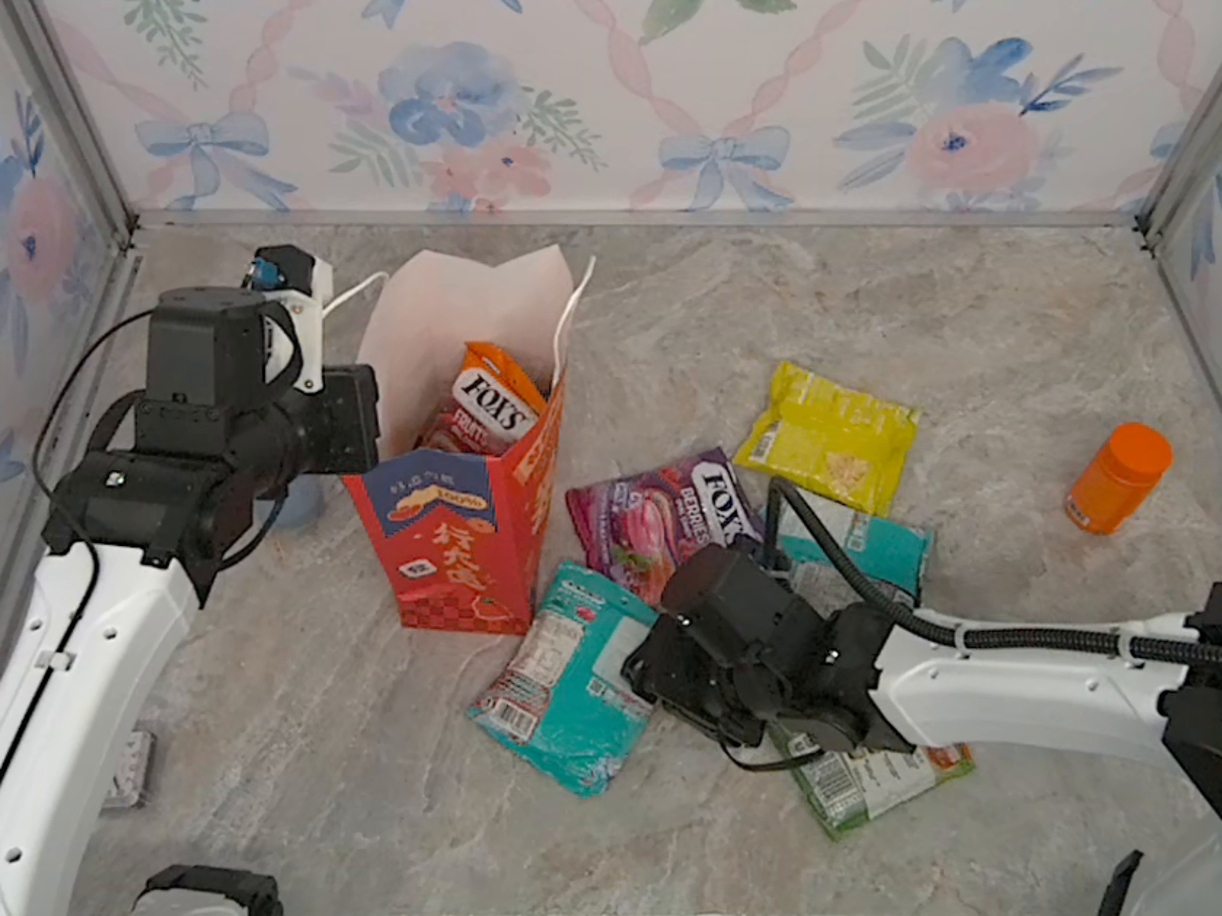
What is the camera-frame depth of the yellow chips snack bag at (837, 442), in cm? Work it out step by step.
Real size ≈ 13.9 cm
Opposite edges: (766, 416), (908, 469)
Apparent size = √((908 - 766)² + (469 - 416)²) = 152 px
Focal length ≈ 1090 px
Depth = focal length × real size / apparent size = 1090 × 13.9 / 152 = 99.7 cm
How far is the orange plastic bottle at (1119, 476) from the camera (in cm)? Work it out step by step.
Real size ≈ 10.9 cm
Opposite edges: (1083, 527), (1155, 425)
Apparent size = √((1155 - 1083)² + (527 - 425)²) = 125 px
Depth = focal length × real size / apparent size = 1090 × 10.9 / 125 = 95.0 cm
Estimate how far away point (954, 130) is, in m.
1.187
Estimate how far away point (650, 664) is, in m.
0.798
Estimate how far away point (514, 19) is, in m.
1.076
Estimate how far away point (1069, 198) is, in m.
1.253
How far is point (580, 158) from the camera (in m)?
1.211
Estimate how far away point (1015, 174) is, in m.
1.227
